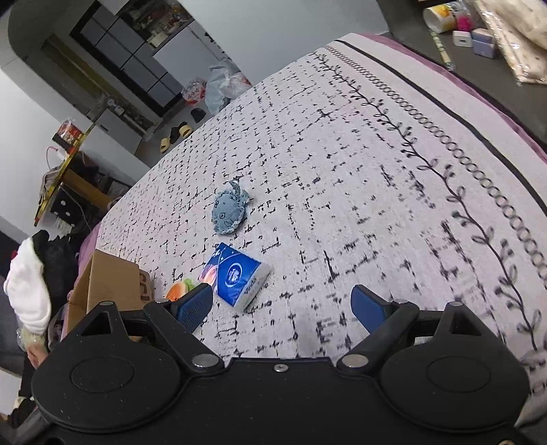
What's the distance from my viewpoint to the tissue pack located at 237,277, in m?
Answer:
0.237 m.
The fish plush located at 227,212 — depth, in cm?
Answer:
30.7 cm.
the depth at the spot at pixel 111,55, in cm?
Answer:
208.7 cm.
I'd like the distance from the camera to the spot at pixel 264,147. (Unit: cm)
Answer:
36.2 cm.
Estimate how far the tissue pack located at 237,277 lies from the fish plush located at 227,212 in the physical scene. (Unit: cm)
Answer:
9.9 cm.
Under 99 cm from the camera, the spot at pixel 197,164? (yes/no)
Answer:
Yes.
